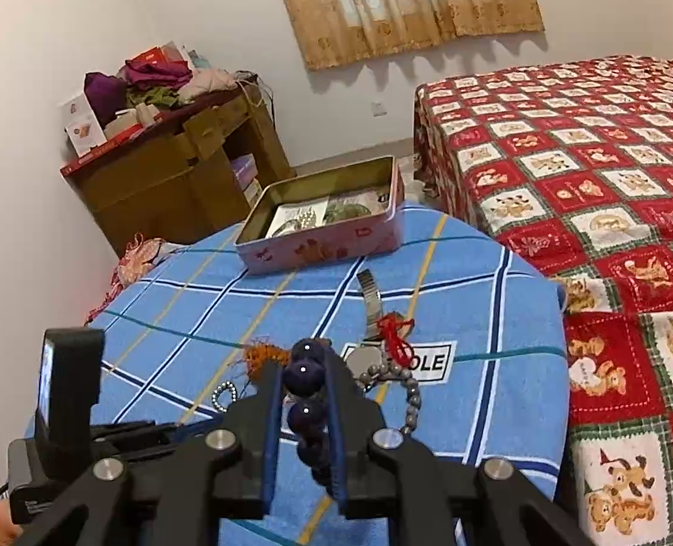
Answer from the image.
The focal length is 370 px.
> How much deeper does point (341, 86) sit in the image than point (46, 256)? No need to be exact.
37 inches
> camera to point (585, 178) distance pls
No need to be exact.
15 inches
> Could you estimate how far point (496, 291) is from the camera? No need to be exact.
11 inches
